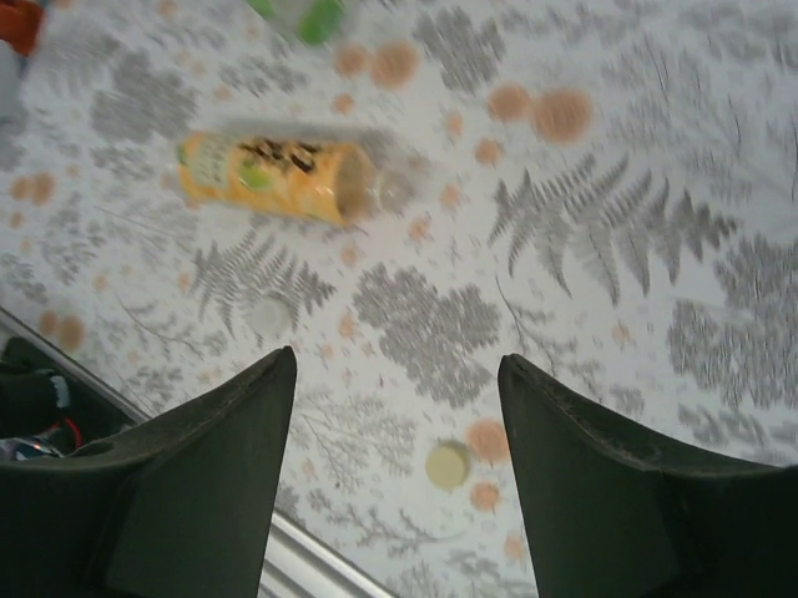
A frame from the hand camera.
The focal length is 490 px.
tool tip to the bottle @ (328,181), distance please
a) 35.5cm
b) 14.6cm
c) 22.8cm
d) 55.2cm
c
